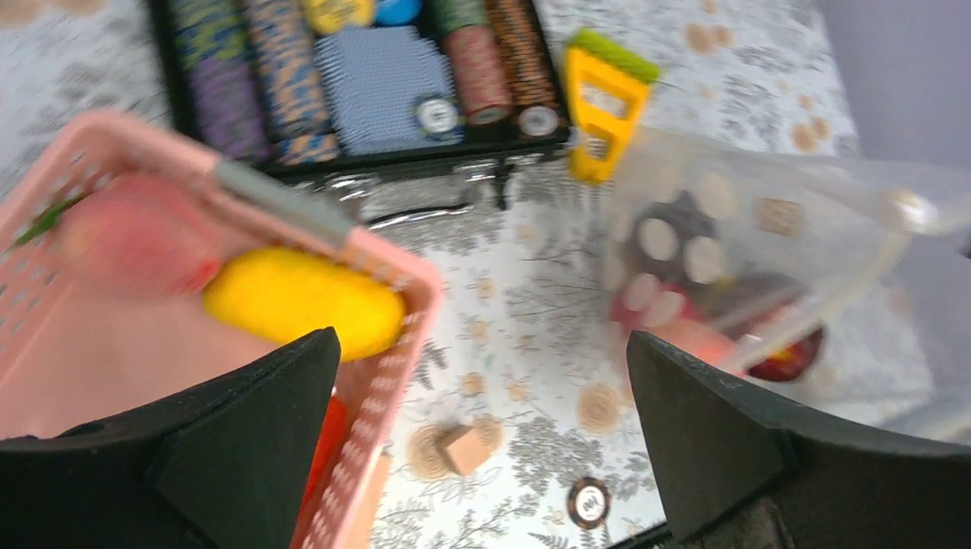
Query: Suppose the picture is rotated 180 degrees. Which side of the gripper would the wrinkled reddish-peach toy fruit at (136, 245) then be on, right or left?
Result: right
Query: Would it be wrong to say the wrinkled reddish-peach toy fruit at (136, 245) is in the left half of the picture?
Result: no
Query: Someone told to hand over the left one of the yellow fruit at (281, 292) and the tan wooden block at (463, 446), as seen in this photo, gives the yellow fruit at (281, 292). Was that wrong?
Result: no
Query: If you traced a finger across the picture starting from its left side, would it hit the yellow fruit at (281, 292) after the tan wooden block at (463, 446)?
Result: no
